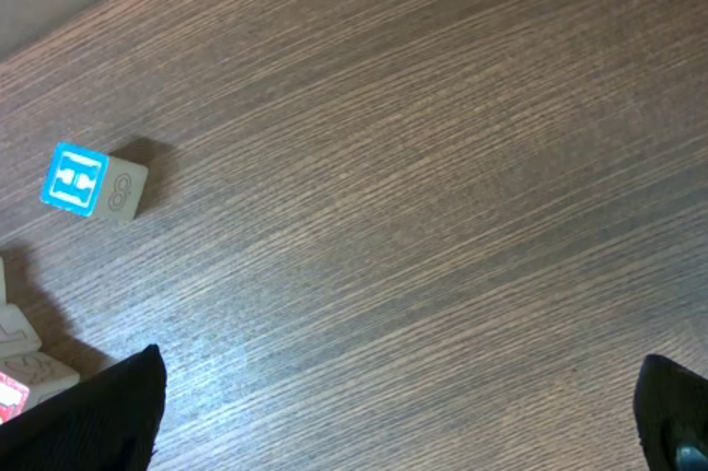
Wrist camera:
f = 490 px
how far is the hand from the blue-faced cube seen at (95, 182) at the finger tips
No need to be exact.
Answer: About 8 inches from the blue-faced cube seen at (95, 182).
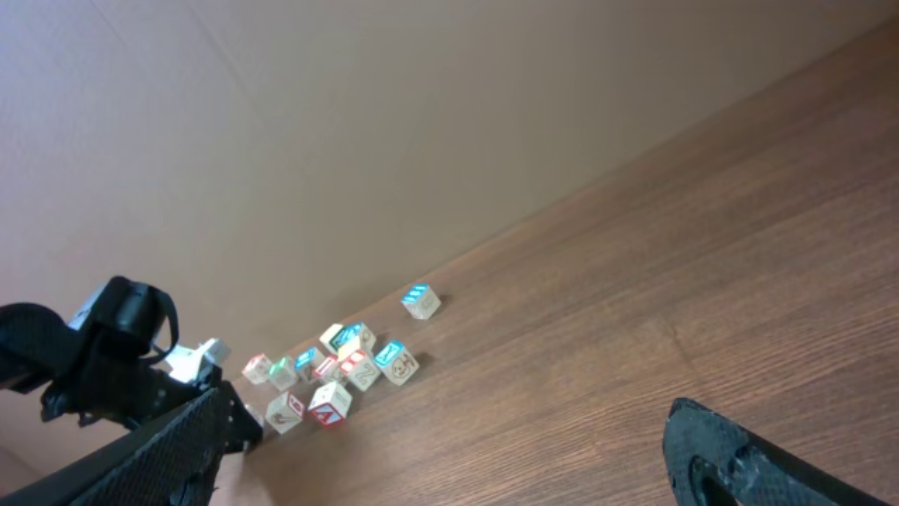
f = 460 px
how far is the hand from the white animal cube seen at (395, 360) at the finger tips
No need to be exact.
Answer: About 15 inches from the white animal cube seen at (395, 360).
